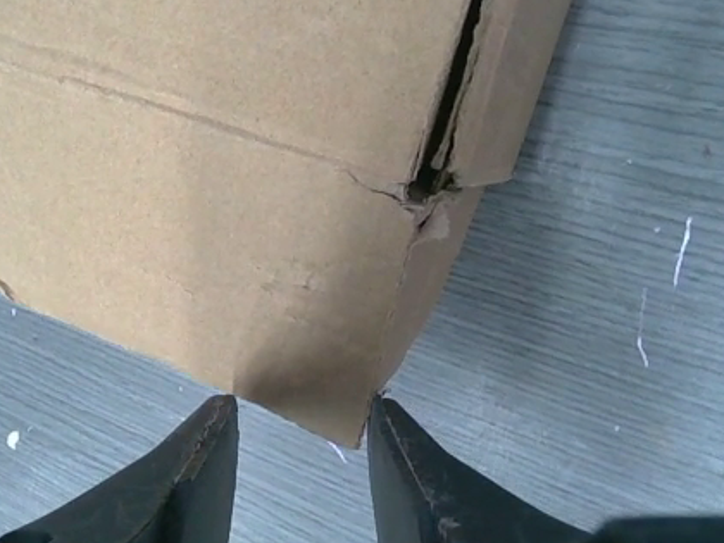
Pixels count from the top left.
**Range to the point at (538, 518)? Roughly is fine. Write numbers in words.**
Eight centimetres

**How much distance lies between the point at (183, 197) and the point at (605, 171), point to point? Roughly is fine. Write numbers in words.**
Ten centimetres

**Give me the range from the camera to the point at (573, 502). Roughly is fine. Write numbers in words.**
Nineteen centimetres

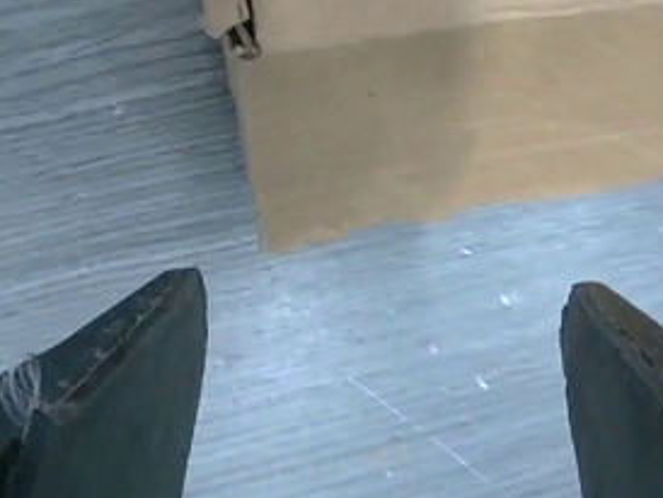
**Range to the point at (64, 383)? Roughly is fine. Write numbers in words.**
Ten centimetres

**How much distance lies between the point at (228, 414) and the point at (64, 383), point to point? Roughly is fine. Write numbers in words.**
Thirteen centimetres

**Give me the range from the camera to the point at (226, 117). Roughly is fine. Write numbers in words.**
Twenty-one centimetres

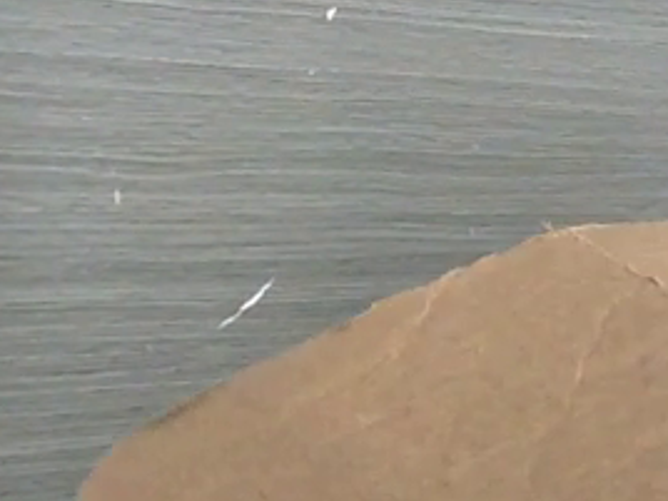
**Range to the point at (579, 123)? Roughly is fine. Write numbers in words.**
Forty centimetres

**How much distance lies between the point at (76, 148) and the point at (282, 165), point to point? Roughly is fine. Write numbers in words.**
Seven centimetres

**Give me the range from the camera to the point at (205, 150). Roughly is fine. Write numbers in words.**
Thirty-six centimetres

